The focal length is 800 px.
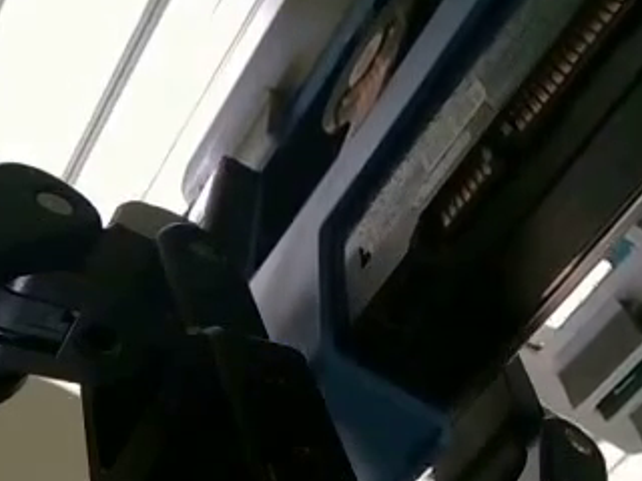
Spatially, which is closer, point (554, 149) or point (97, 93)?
point (554, 149)

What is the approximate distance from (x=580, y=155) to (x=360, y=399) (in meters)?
0.041

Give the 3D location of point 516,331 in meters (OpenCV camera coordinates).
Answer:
(0.025, 0.012, 0.101)

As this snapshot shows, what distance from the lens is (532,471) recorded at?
4.48 inches

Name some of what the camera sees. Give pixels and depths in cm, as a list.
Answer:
- disk (546, 125): 9.0 cm

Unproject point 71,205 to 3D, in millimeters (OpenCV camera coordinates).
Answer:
(-33, -5, 106)

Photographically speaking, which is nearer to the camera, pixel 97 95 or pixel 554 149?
pixel 554 149

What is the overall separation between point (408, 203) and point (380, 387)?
0.025 metres

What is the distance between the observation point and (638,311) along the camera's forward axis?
26.4cm

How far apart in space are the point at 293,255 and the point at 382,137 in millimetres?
25

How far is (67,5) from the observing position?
0.233 meters

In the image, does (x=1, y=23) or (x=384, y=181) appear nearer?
(x=384, y=181)

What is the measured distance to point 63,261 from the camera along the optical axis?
99 mm

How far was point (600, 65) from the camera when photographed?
3.41 inches

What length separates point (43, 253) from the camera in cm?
9.7

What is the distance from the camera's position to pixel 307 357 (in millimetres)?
105

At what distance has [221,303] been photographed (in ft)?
0.354

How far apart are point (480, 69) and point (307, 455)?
5.7cm
